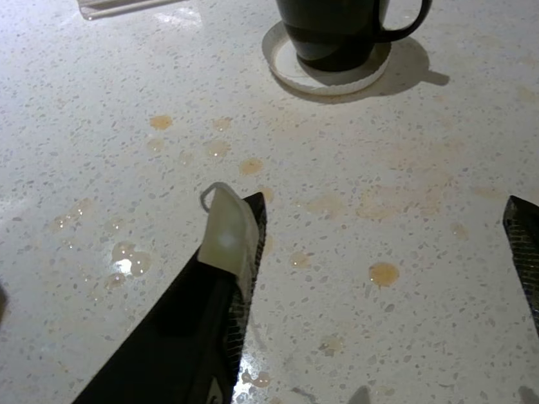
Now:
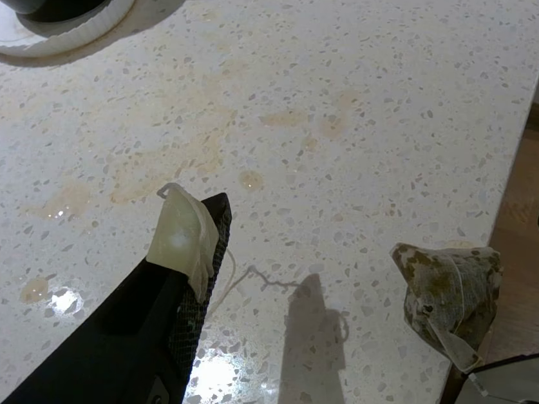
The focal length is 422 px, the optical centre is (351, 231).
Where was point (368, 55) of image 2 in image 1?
out of view
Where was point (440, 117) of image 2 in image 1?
out of view
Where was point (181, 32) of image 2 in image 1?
[417, 105]
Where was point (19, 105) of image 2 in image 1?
[295, 125]
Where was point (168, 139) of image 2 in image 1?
[400, 182]
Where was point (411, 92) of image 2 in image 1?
out of view
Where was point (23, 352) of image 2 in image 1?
[287, 300]
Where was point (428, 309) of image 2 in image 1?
out of view
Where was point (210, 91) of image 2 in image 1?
[434, 155]
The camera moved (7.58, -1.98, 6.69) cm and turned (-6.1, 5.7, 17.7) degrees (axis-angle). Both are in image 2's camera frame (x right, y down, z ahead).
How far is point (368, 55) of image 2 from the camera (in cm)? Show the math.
Match in image 1: out of view, so can't triangulate
Estimated depth ≈ 21.5 cm
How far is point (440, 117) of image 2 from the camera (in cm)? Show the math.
Match in image 1: out of view, so can't triangulate
Estimated depth ≈ 19.5 cm
